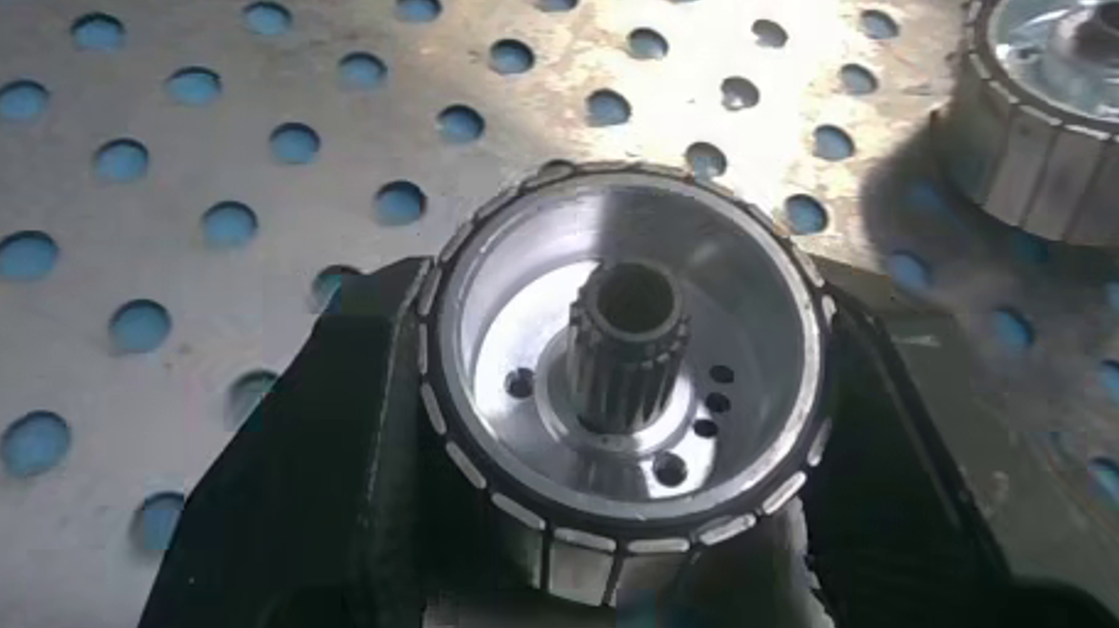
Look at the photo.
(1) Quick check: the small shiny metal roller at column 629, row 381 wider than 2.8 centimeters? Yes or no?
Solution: yes
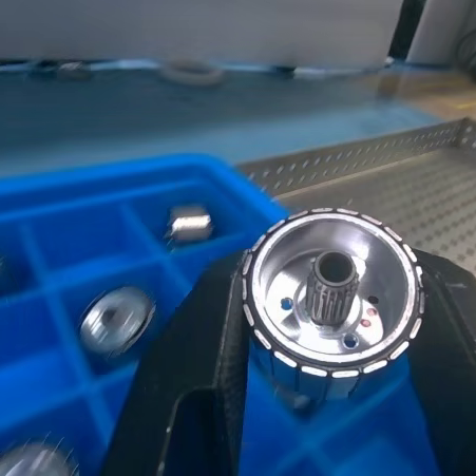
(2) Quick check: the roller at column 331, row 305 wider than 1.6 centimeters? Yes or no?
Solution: yes
